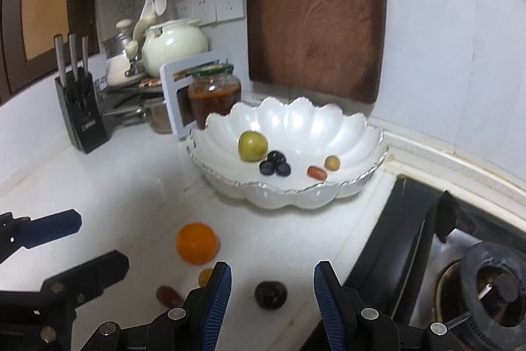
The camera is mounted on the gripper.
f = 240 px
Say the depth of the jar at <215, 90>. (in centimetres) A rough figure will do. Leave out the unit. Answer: 39
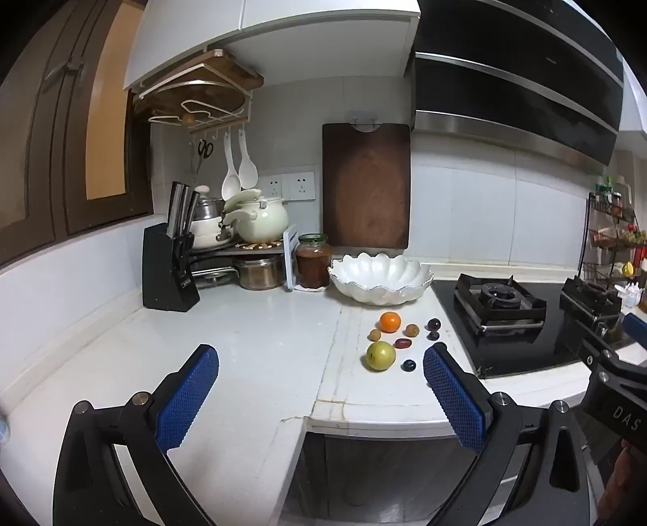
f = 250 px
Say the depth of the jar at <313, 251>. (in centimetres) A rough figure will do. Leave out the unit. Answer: 68
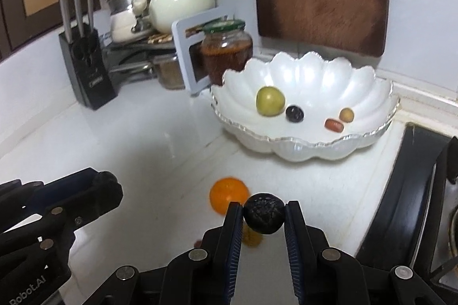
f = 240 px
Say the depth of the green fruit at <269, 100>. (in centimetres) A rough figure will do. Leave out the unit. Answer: 38
